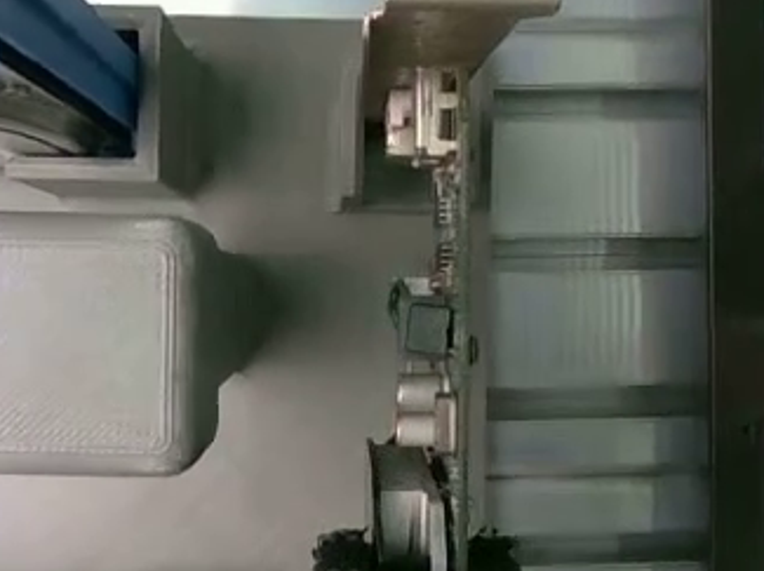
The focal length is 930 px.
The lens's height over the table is 24.1 cm.
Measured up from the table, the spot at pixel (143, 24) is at 4.0 cm.
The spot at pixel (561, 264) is 0.0 cm above the table.
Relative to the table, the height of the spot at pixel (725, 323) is 1.6 cm.
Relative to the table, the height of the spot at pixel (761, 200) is 1.8 cm.
